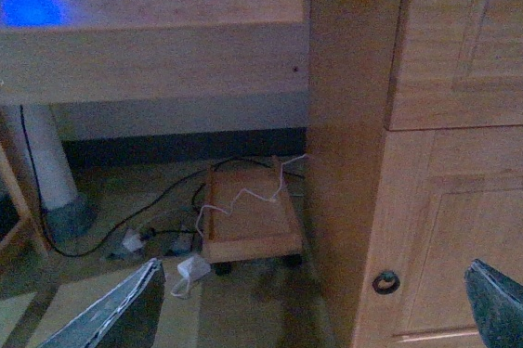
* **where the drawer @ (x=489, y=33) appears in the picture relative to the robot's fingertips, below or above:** Above
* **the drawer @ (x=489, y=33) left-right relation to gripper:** Right
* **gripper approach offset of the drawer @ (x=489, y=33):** 32.7 cm
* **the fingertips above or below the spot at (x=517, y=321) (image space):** Above
